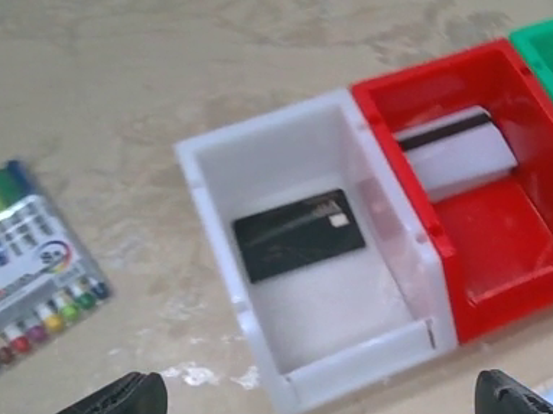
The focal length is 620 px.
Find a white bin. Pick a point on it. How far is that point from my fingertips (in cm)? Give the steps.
Where the fingertips would meet: at (317, 385), depth ≈ 14.8 cm
White bin: at (342, 320), depth ≈ 42.5 cm
Ahead = object depth − fingertip depth = 42.5 − 14.8 = 27.7 cm
Right of the fingertips ≈ 0.3 cm
Down from the fingertips ≈ 0.3 cm
Straight-line distance = √(ahead² + right² + down²) = √(27.7² + 0.3² + 0.3²) = 27.7 cm
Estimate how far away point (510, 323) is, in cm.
42.6
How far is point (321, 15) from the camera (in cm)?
54.9
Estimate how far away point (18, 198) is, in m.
0.456
